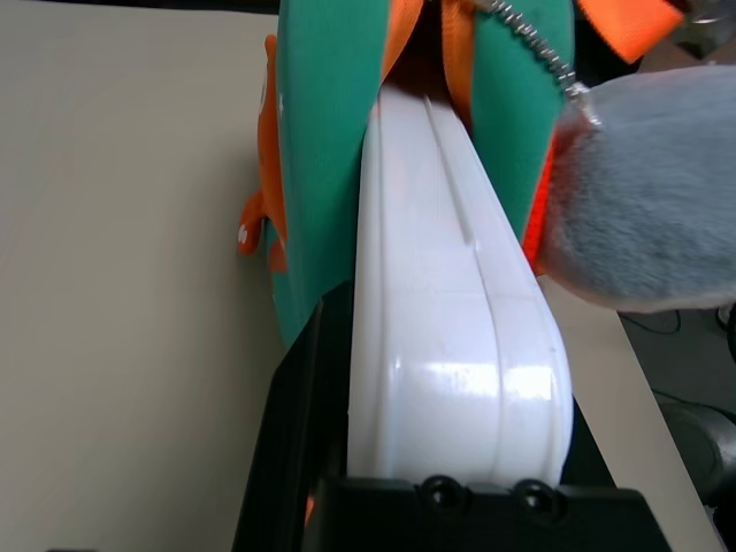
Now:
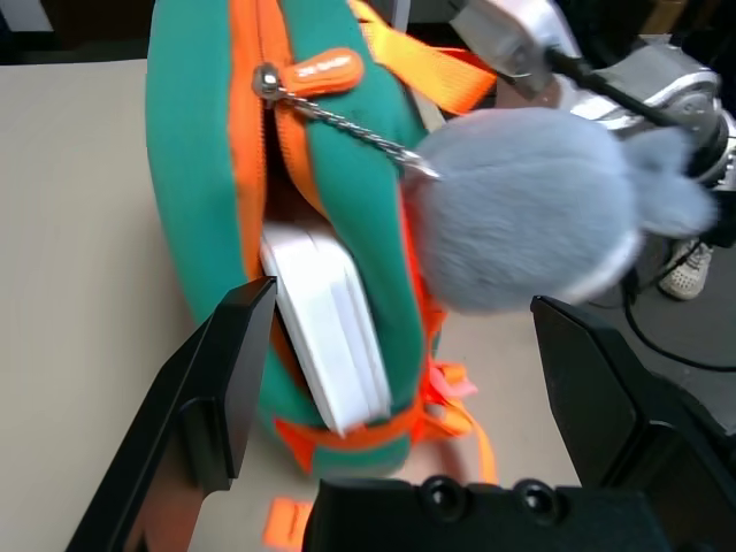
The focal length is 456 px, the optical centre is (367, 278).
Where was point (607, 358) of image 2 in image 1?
on the gripper
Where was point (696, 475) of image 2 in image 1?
on the gripper
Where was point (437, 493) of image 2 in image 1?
on the gripper
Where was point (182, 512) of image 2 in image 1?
on the gripper
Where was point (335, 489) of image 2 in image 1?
on the gripper
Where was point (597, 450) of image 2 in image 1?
on the gripper
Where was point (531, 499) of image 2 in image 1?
on the gripper
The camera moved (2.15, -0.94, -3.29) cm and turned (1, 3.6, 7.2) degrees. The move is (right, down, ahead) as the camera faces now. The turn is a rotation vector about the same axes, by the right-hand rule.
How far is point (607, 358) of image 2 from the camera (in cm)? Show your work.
Match in image 1: it moves with the camera, so can't triangulate
Depth by eye ≈ 9.0 cm
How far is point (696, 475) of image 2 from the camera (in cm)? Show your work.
Match in image 1: it moves with the camera, so can't triangulate
Depth by eye ≈ 7.0 cm
